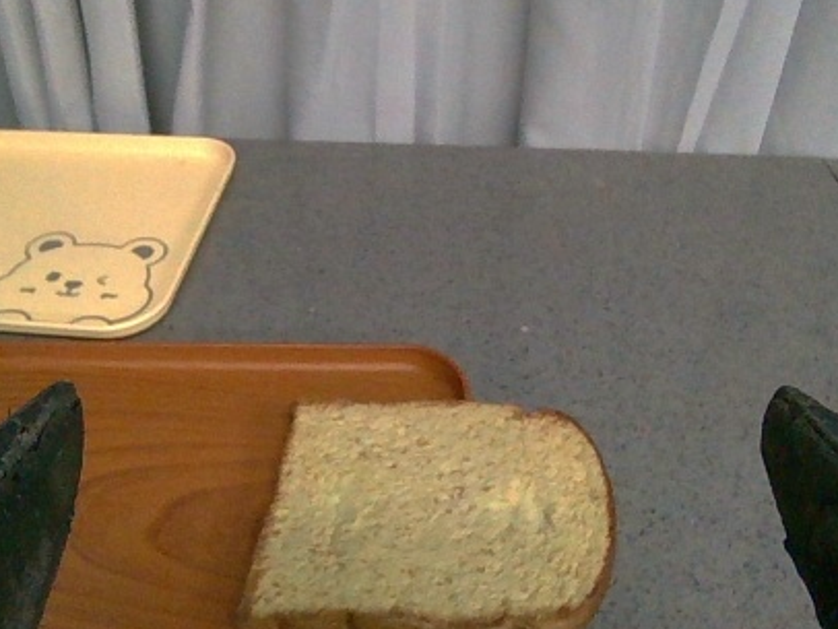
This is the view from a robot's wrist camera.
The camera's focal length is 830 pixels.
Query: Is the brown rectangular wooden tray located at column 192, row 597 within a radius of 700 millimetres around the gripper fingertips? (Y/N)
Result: Y
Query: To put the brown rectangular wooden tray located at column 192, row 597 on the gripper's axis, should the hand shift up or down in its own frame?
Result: down
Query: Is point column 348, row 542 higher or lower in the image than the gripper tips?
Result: lower
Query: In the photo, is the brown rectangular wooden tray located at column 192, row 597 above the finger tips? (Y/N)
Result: N
